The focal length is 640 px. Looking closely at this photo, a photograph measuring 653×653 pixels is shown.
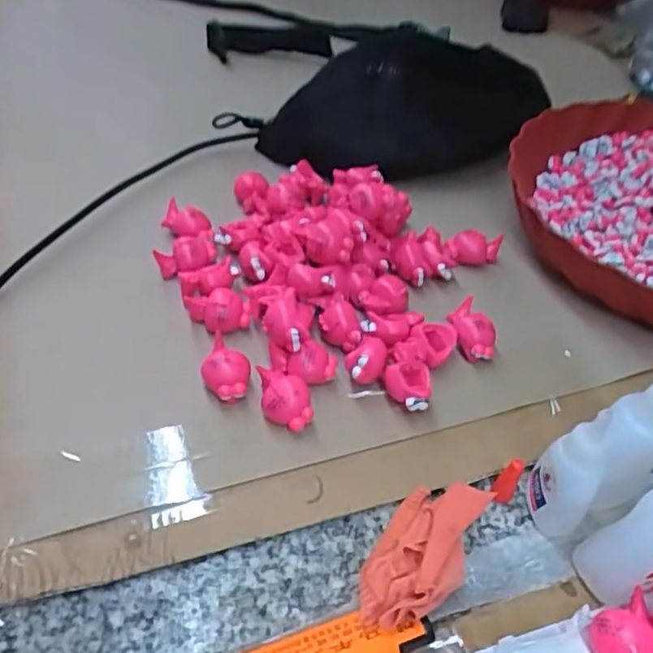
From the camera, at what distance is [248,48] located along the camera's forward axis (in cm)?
62.7

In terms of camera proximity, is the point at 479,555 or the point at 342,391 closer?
the point at 479,555

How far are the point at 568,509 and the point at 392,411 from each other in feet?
0.33

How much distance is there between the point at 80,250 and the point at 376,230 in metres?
0.19

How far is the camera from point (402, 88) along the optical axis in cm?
47.7

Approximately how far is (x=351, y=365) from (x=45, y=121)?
31.41 inches

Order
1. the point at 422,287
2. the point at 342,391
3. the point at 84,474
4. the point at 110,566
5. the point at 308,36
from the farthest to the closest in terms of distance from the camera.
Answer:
the point at 308,36, the point at 422,287, the point at 342,391, the point at 84,474, the point at 110,566

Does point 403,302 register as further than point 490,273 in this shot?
No

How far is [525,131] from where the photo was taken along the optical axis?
1.558 feet

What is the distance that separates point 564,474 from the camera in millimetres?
290

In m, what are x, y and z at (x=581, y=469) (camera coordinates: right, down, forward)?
(0.113, 0.064, 0.284)

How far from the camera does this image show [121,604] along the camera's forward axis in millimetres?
275

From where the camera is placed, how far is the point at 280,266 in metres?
0.38

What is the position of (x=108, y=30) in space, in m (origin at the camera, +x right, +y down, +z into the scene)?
(-0.243, -0.330, 0.712)

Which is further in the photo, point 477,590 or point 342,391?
point 342,391

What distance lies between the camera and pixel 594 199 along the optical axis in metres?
0.49

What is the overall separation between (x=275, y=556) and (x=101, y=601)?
7.7 centimetres

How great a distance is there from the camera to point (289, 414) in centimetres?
32.6

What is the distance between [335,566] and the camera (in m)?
0.29

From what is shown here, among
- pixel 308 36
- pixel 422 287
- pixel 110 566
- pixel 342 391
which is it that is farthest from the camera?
pixel 308 36

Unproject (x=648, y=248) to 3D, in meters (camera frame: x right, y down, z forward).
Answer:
(0.219, -0.053, 0.434)

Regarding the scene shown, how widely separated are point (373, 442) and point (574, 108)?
1.090 feet

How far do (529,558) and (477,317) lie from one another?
0.439 feet
